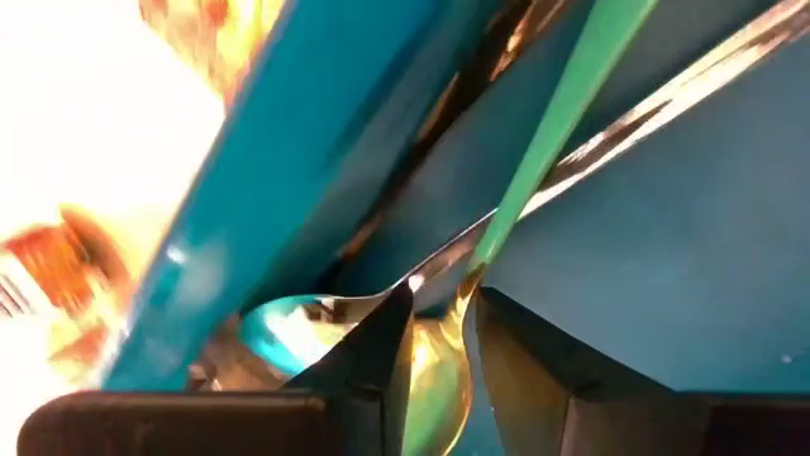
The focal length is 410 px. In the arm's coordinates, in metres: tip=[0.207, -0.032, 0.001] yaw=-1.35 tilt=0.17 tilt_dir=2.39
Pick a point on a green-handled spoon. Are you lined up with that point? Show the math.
Green-handled spoon: at (556, 120)
Spot straight below the gripper: (449, 271)
Offset right in the picture ≈ 0.026 m
Offset up in the picture ≈ 0.046 m
Picture right, in the arm's axes = (cos(yaw), sin(yaw)) = (cos(-1.35), sin(-1.35)) = (0.219, -0.976)
Picture up, in the arm's axes = (-sin(yaw), cos(yaw)) = (0.976, 0.219)
Move = offset right × picture right + offset up × picture up = 0.026 × (0.219, -0.976) + 0.046 × (0.976, 0.219) = (0.051, -0.015) m
Target = tip + move = (0.207, -0.032) + (0.051, -0.015) = (0.258, -0.047) m
Length of the move = √(0.051² + (-0.015)²) = 0.053 m
Lined up (within 0.02 m)? 0.053 ≥ 0.02, so no
